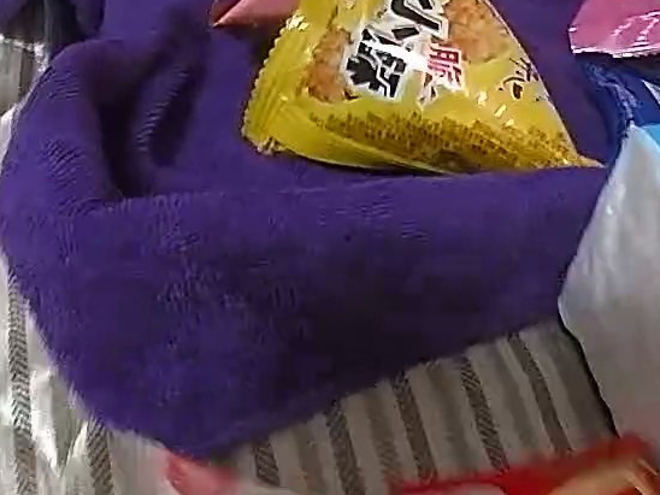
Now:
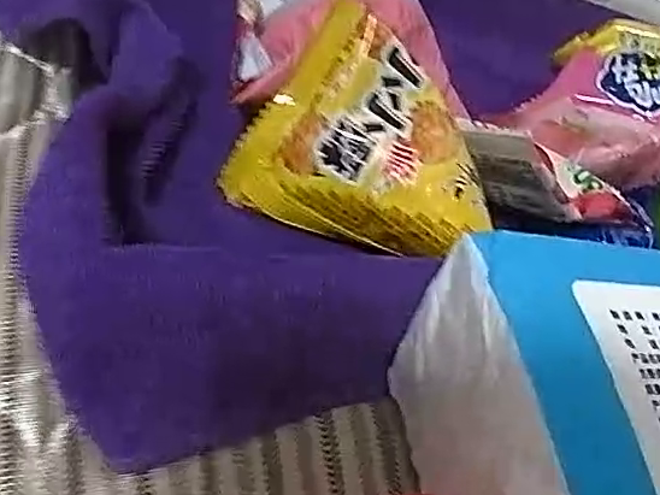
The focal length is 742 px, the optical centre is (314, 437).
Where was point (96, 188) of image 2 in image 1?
[86, 154]
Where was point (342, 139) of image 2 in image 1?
[370, 51]
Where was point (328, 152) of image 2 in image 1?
[356, 68]
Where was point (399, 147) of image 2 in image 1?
[438, 49]
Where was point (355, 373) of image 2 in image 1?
[428, 320]
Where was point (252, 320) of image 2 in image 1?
[289, 268]
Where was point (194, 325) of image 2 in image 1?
[218, 284]
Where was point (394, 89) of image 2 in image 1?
out of view
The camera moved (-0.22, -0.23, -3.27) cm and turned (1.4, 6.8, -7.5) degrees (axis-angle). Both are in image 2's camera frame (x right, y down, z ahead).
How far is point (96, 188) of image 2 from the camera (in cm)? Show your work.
Same point in image 1: (86, 154)
Lens distortion: too large to triangulate
Estimated depth: about 16.0 cm
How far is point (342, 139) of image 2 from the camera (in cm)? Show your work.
Same point in image 1: (370, 51)
Lens distortion: too large to triangulate
Estimated depth: about 18.9 cm
